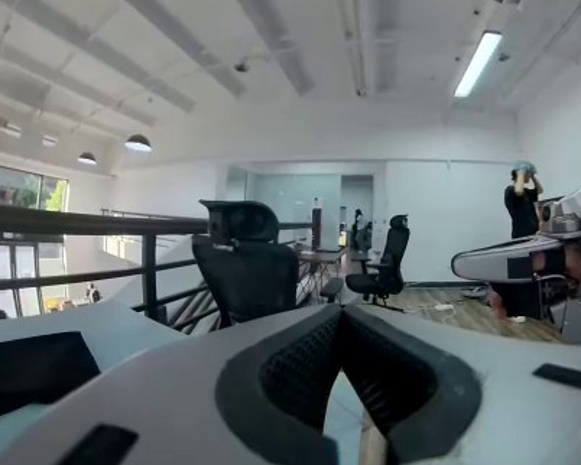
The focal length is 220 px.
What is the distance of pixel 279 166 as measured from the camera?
5000mm

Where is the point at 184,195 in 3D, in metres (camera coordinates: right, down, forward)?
(-2.422, -0.770, 4.816)

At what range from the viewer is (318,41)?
7.837 ft

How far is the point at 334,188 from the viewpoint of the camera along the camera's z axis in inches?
194.91

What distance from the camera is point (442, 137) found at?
2859 mm

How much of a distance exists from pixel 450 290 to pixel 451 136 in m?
2.618

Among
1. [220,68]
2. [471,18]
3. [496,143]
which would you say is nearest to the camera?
[471,18]

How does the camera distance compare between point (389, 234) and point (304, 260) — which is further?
point (389, 234)

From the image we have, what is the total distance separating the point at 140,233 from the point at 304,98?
395.4cm

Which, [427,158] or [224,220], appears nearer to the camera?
[224,220]

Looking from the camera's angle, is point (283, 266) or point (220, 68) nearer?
point (283, 266)

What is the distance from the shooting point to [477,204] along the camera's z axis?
272.8 cm

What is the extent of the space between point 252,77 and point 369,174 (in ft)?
10.820

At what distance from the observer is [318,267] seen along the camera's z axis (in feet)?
12.245

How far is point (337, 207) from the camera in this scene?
4.951 m

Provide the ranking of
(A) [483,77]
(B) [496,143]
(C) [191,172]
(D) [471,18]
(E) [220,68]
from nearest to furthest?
(D) [471,18]
(A) [483,77]
(B) [496,143]
(E) [220,68]
(C) [191,172]

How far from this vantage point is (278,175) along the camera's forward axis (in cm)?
539.8

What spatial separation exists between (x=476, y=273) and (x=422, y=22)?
321.3cm

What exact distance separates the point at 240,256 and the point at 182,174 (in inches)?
189.69

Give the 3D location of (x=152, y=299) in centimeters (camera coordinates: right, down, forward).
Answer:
(-68.6, 34.3, 103.5)

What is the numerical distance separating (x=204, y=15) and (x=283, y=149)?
8.509 ft

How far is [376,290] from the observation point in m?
2.089

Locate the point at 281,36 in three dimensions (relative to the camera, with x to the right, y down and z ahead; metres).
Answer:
(-0.279, -2.811, 2.441)
